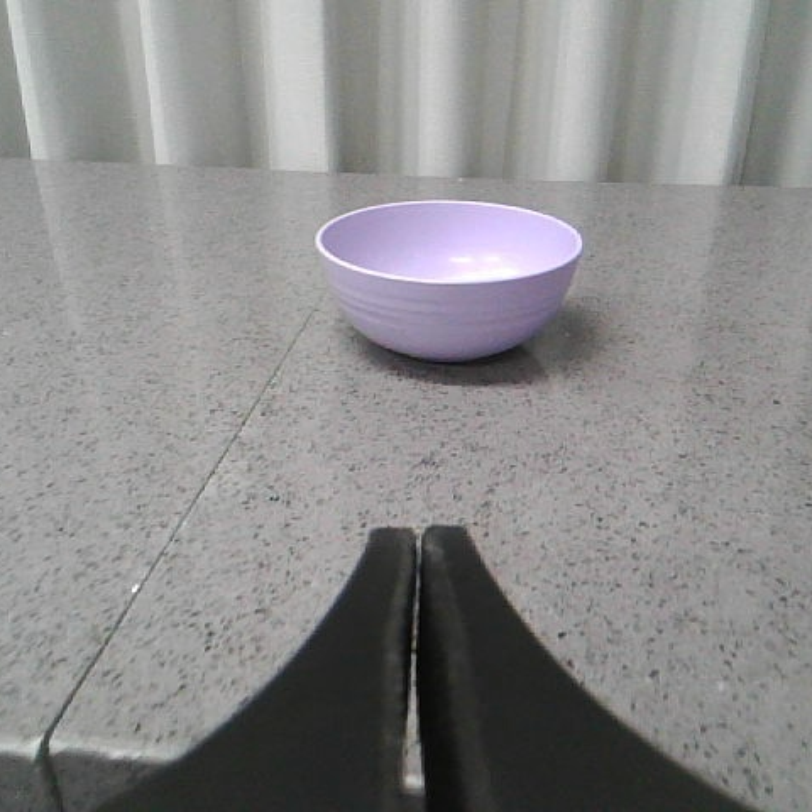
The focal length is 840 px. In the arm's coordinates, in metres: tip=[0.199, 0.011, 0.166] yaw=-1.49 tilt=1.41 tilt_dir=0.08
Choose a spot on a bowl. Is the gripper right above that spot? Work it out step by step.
Bowl: at (442, 300)
Where the gripper would land: below the image
Offset right in the image ≈ 0.011 m
Offset up in the image ≈ 0.243 m
Image right, in the arm's axes = (cos(yaw), sin(yaw)) = (cos(-1.49), sin(-1.49)) = (0.081, -0.997)
Image up, in the arm's axes = (-sin(yaw), cos(yaw)) = (0.997, 0.081)
Move = offset right × image right + offset up × image up = 0.011 × (0.081, -0.997) + 0.243 × (0.997, 0.081) = (0.243, 0.009) m
Target = tip + move = (0.199, 0.011) + (0.243, 0.009) = (0.442, 0.020) m
Length of the move = √(0.243² + 0.009²) = 0.243 m
Lined up (within 0.02 m)? 0.243 ≥ 0.02, so no
